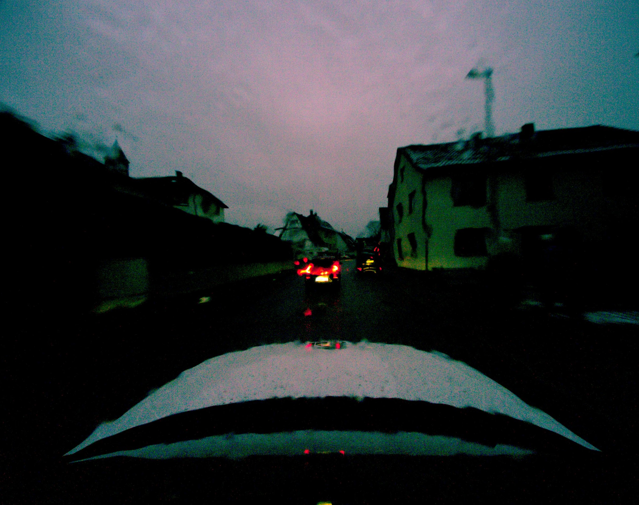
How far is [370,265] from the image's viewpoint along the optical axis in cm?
1673

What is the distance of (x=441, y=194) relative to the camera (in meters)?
13.0

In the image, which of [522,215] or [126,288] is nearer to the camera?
[126,288]

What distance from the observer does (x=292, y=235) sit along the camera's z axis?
173 feet

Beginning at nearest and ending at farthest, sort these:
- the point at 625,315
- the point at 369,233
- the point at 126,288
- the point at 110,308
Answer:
the point at 625,315, the point at 110,308, the point at 126,288, the point at 369,233

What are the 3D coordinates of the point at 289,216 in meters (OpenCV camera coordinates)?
(-7.58, -7.47, 52.24)

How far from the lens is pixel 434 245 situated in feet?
42.6

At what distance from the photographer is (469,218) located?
12663 millimetres

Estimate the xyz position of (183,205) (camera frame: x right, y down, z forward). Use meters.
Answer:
(-16.99, -5.52, 28.99)

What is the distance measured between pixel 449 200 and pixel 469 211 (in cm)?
119

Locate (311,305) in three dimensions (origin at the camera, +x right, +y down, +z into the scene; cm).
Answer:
(-48, 215, 952)

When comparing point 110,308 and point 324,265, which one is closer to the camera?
point 110,308

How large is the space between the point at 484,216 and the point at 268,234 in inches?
574

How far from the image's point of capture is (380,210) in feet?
163

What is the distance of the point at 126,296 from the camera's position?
6.78 m

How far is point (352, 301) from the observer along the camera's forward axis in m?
7.67

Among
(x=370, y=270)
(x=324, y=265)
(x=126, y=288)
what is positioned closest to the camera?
(x=126, y=288)

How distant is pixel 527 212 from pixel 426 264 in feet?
18.4

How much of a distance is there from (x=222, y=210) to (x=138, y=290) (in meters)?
33.6

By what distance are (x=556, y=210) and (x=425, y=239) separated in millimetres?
6286

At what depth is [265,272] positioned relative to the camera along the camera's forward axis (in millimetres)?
17829

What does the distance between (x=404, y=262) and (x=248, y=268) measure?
11.0m
